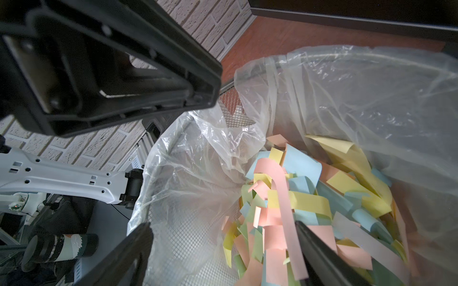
Query: How far should you strafe to line up with the pink sticky note @ (275, 255) in millimeters?
Result: 51 mm right
Query: How far forward, along the gripper's axis, is the pink sticky note @ (275, 255) from the tips of the jaws in millimeters?
Result: ~29 mm
Query: What's the distance to the waste bin @ (377, 97) from the camera position in millimeters?
Result: ~103 mm
Query: Do we move right or left to line up with the waste bin @ (377, 97)?
Result: right
Query: In the picture from the camera on the wrist, what's the up/down difference between the pink sticky note @ (275, 255) and the gripper's direction line in millimeters?
Result: 72 mm down
